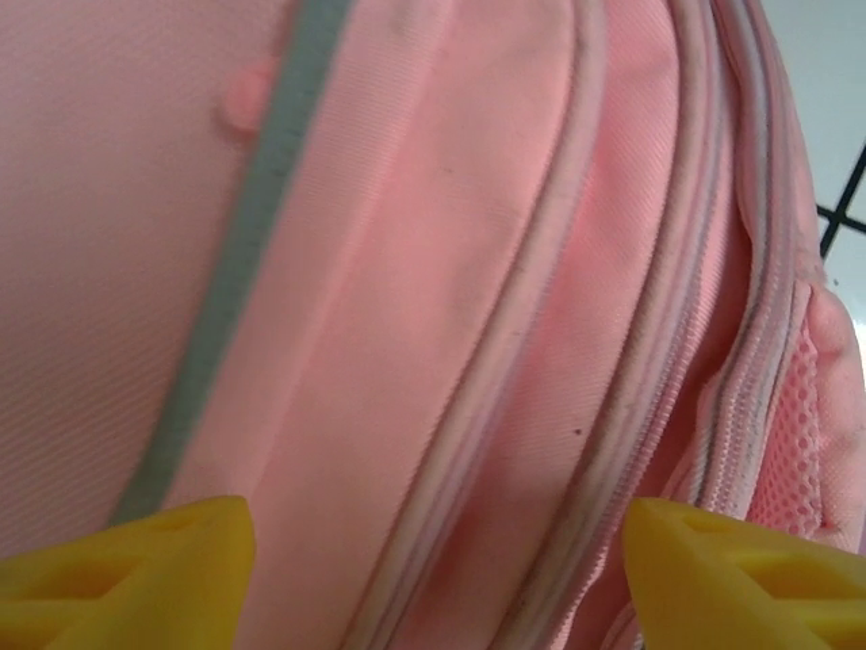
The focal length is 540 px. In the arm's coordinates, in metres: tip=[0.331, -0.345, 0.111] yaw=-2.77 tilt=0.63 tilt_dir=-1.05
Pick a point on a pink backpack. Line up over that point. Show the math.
Pink backpack: at (497, 291)
Going straight down, the gripper lands at: (439, 521)
Error right in the image ≈ 0.011 m
Error up in the image ≈ 0.041 m
Image right, in the arm's axes = (cos(yaw), sin(yaw)) = (cos(-2.77), sin(-2.77)) = (-0.932, -0.363)
Image up, in the arm's axes = (-sin(yaw), cos(yaw)) = (0.363, -0.932)
Move = error right · image right + error up · image up = 0.011 · (-0.932, -0.363) + 0.041 · (0.363, -0.932) = (0.005, -0.042) m
Target = tip + move = (0.331, -0.345) + (0.005, -0.042) = (0.336, -0.387) m
Distance to move = √(0.005² + (-0.042)²) = 0.042 m
Lined up to begin with (within 0.02 m)? 0.042 ≥ 0.02, so no
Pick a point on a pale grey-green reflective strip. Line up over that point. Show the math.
Pale grey-green reflective strip: at (278, 132)
Going straight down, the gripper lands at: (439, 521)
Error right in the image ≈ -0.029 m
Error up in the image ≈ 0.070 m
Image right, in the arm's axes = (cos(yaw), sin(yaw)) = (cos(-2.77), sin(-2.77)) = (-0.932, -0.363)
Image up, in the arm's axes = (-sin(yaw), cos(yaw)) = (0.363, -0.932)
Move = error right · image right + error up · image up = -0.029 · (-0.932, -0.363) + 0.070 · (0.363, -0.932) = (0.052, -0.055) m
Target = tip + move = (0.331, -0.345) + (0.052, -0.055) = (0.383, -0.400) m
Distance to move = √(0.052² + (-0.055)²) = 0.076 m
Lined up to begin with (within 0.02 m)? 0.076 ≥ 0.02, so no
